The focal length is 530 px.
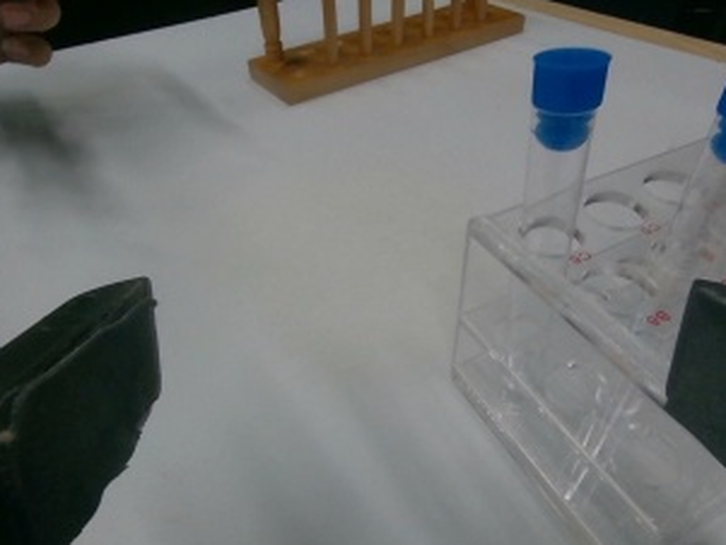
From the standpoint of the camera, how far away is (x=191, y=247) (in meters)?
0.261

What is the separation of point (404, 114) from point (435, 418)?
0.773 feet

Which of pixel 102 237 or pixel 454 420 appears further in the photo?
pixel 102 237

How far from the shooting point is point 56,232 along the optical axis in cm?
27.5

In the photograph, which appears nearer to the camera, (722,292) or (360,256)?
(722,292)

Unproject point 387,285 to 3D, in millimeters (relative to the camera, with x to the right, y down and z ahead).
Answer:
(11, 6, 234)

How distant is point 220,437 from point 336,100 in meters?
0.271

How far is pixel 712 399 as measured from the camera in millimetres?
78

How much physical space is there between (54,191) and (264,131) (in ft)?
0.435

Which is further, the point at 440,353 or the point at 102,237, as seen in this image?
the point at 102,237

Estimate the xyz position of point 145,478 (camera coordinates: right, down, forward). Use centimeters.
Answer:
(-7.1, 6.7, 17.1)

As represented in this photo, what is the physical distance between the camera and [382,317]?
8.65 inches

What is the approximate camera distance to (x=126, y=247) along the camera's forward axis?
0.263m

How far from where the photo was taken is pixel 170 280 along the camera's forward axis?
243mm

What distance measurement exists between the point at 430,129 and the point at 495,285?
15.5 centimetres

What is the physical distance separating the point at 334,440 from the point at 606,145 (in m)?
0.247

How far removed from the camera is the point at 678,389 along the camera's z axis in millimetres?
85

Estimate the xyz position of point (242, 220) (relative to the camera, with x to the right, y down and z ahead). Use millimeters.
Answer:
(-64, -27, 276)

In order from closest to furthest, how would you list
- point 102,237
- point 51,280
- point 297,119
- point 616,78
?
1. point 51,280
2. point 102,237
3. point 297,119
4. point 616,78

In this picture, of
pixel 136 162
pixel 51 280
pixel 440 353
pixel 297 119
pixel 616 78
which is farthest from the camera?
pixel 616 78

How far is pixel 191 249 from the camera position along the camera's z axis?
0.259 meters

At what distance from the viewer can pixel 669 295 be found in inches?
5.02

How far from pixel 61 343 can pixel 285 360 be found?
0.142m
